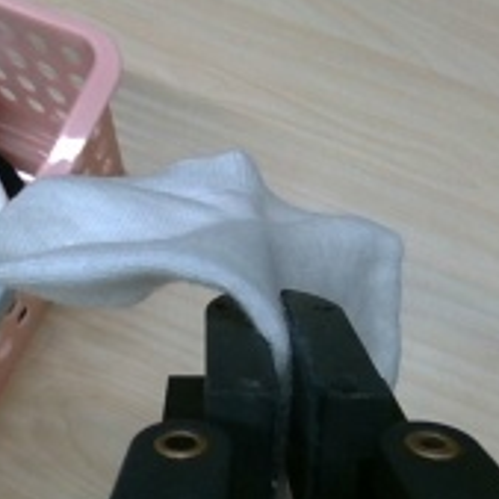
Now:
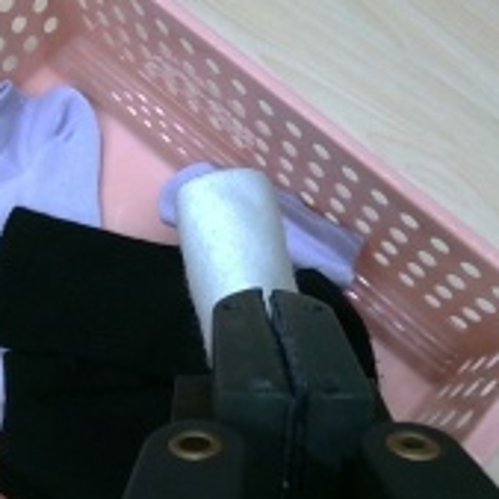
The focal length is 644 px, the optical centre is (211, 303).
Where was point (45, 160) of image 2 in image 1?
out of view
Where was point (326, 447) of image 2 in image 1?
on the gripper
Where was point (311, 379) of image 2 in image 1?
on the gripper
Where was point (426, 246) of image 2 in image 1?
[2, 41]
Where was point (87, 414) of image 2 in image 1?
out of view
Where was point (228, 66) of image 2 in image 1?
out of view
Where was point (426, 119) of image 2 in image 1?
out of view
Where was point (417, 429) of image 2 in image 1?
on the gripper
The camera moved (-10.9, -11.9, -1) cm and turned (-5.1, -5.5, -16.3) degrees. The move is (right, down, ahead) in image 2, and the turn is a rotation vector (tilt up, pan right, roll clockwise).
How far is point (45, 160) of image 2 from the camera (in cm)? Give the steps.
Same point in image 1: out of view, so can't triangulate
Depth ≈ 33.3 cm
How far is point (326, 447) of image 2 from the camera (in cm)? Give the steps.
Same point in image 1: it moves with the camera, so can't triangulate
Depth ≈ 7.8 cm
